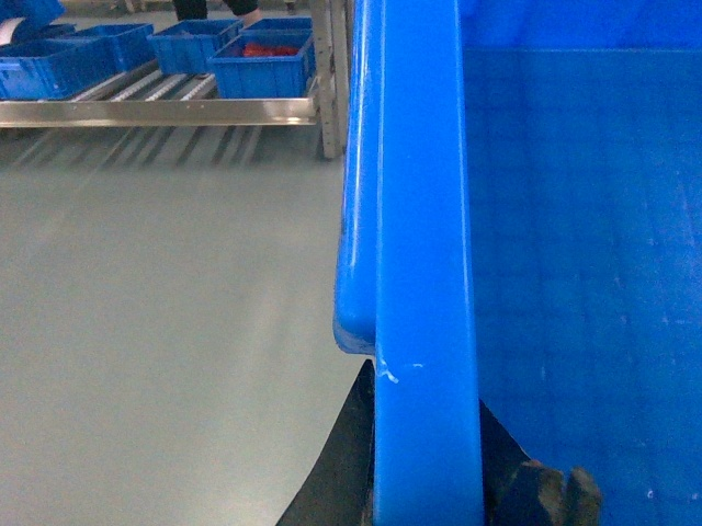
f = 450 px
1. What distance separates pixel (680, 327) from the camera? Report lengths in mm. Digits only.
221
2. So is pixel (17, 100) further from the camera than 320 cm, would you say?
no
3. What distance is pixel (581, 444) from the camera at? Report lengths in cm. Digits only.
20.6
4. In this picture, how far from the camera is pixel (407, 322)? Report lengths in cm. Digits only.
6.7
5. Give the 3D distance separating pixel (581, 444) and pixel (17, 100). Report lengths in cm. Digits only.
223.6
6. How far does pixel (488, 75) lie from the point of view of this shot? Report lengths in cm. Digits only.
26.9
